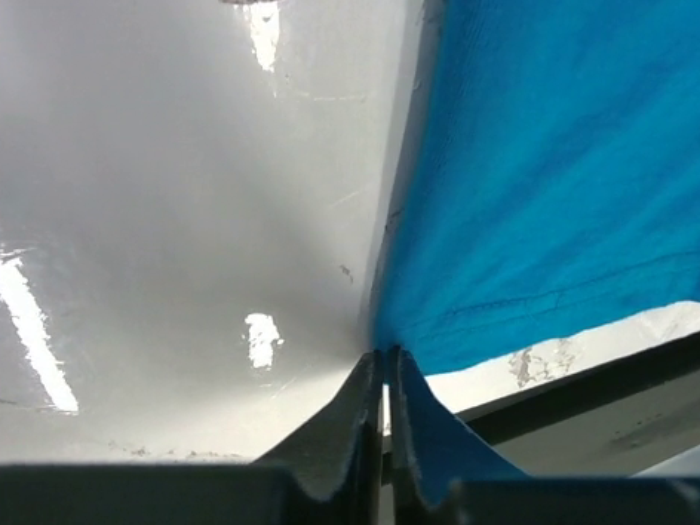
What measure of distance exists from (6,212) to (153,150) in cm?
2.3

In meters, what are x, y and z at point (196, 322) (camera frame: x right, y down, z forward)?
(-0.031, 0.012, 0.120)

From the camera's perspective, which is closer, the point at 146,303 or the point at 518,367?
the point at 146,303

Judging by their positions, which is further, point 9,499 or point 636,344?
point 636,344

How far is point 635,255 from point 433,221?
0.284 ft

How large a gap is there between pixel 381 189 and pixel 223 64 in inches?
1.57

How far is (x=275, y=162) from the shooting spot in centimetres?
10.1

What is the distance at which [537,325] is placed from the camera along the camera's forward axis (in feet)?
0.570

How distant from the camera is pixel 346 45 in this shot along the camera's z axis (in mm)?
92

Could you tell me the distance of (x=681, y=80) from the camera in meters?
0.129

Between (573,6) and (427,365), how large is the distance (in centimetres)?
9.7

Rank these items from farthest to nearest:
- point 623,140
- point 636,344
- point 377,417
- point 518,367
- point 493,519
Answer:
point 636,344, point 518,367, point 623,140, point 377,417, point 493,519

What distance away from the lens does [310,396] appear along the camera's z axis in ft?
0.507

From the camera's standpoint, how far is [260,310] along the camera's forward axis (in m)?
0.125

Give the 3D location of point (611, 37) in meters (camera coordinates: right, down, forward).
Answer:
(0.052, -0.044, 0.113)

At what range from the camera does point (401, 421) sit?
98 mm

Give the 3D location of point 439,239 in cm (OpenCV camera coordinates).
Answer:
(2.0, -0.5, 12.9)

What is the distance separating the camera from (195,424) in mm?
143

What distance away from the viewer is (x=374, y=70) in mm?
97

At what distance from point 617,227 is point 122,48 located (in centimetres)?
13.2

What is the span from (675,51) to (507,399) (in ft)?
0.457

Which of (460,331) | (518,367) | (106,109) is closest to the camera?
(106,109)
